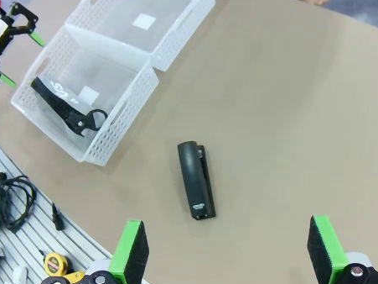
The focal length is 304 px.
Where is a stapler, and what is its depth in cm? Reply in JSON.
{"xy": [195, 180], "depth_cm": 43.9}
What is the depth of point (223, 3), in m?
0.608
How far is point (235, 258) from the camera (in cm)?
42.9
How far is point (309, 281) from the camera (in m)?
0.395
